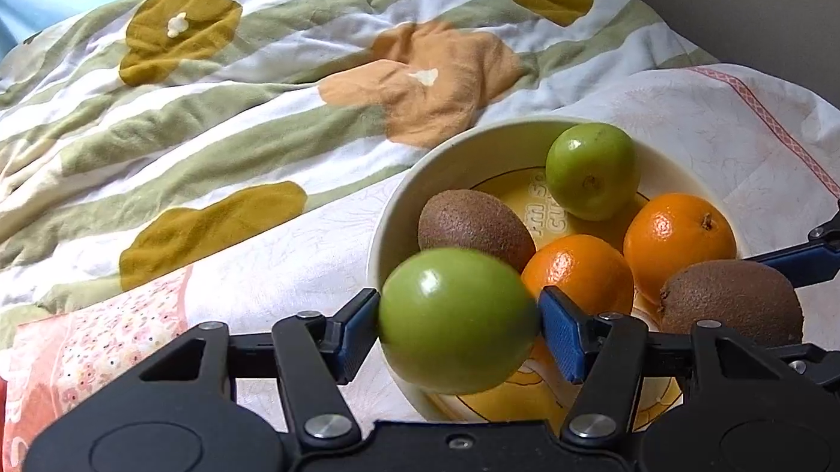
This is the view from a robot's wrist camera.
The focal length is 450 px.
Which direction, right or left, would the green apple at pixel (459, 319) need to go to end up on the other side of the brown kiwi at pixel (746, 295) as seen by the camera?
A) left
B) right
B) right
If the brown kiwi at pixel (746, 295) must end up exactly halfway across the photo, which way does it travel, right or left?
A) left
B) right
A) left
